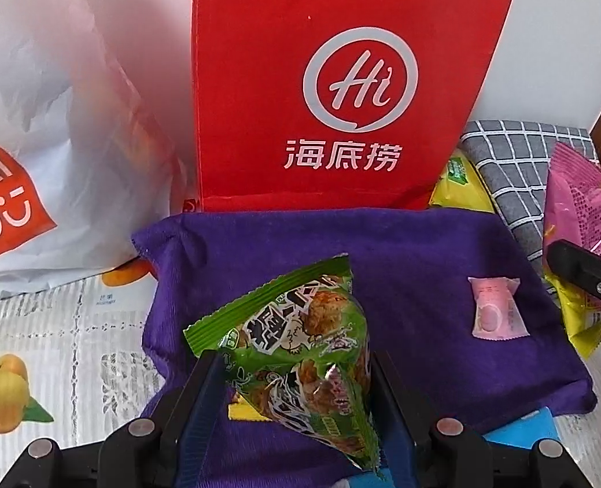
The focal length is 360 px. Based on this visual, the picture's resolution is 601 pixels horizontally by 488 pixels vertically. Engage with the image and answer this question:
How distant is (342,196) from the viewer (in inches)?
12.02

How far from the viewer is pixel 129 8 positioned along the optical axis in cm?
22.5

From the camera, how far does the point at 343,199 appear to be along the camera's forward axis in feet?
1.011

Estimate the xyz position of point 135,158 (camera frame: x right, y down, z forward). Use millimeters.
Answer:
(-115, -61, 225)

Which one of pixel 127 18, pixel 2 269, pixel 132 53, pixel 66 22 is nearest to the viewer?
pixel 66 22

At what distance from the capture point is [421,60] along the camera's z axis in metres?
0.217

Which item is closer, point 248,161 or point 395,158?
point 248,161

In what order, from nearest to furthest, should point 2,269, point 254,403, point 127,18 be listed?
point 254,403
point 2,269
point 127,18

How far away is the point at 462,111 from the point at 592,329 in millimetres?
201

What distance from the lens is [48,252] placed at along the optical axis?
20.6 centimetres

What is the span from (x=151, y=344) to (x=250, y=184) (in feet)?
0.466

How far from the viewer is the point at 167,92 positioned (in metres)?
0.295

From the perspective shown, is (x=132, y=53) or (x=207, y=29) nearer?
(x=207, y=29)

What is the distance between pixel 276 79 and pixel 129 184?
4.83 inches

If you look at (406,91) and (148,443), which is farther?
(406,91)

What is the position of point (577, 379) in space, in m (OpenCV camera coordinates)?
(0.240, 0.111, 0.220)

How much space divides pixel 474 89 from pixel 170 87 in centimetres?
26.5

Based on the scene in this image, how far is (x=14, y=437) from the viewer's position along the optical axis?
0.521 ft

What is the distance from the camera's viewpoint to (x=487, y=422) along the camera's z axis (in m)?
0.190

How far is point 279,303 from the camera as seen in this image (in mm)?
122

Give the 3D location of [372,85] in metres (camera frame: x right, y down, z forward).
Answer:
(0.050, -0.111, 0.228)

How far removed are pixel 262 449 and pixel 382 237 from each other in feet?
0.693
